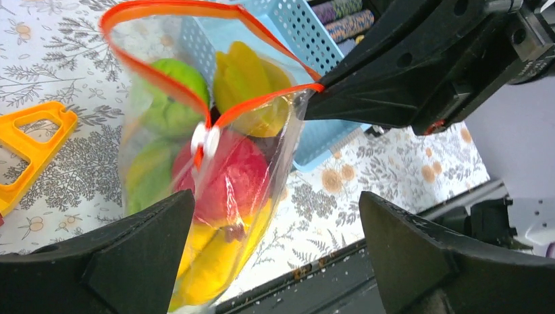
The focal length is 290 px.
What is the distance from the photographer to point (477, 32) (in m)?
0.128

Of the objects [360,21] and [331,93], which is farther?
[360,21]

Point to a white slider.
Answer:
(206,138)

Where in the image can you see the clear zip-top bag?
[194, 199]

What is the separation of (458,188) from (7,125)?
791 millimetres

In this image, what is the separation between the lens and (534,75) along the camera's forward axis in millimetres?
161

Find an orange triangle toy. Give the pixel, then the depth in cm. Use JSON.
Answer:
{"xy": [25, 141], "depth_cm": 30.9}

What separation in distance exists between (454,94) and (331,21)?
1.596ft

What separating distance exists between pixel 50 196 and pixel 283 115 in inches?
11.68

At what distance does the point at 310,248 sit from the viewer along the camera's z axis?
44.2 cm

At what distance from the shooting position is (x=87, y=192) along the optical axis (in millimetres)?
337

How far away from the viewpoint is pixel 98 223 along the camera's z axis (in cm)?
33.2

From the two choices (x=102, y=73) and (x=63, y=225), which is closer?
(x=63, y=225)

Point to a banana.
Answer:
(208,266)

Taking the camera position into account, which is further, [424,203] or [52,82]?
[424,203]

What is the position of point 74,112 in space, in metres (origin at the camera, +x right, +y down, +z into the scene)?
(-0.251, -0.055, 0.359)

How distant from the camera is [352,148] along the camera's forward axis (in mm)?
546

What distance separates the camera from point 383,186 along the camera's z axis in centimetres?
55.1

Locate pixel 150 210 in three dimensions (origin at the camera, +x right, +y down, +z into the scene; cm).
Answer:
(-4.9, 2.1, 11.3)

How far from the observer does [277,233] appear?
1.398 ft

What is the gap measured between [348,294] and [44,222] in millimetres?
411
